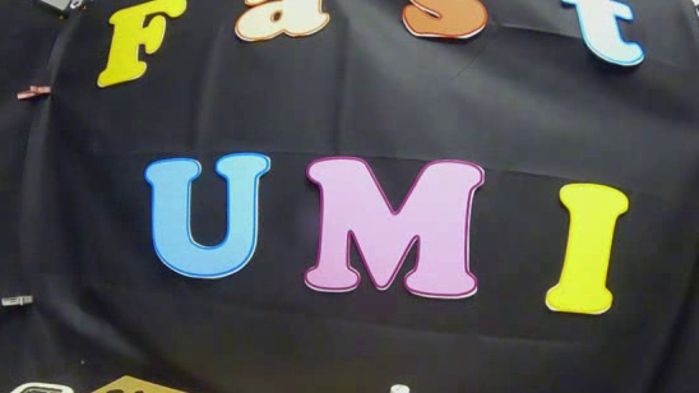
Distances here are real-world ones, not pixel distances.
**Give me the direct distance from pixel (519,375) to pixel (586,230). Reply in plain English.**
Just about 15.3 inches.

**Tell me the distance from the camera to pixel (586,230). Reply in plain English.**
The depth is 30.3 inches.

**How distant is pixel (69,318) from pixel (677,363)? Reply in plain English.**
About 66.3 inches apart.

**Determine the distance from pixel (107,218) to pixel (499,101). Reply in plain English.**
roughly 40.4 inches

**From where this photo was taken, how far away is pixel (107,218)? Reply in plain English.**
Approximately 40.2 inches.

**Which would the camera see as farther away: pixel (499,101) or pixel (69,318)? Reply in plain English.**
My answer is pixel (69,318).

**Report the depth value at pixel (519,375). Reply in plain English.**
Its depth is about 30.5 inches.

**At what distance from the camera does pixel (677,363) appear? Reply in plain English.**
Its depth is about 26.5 inches.

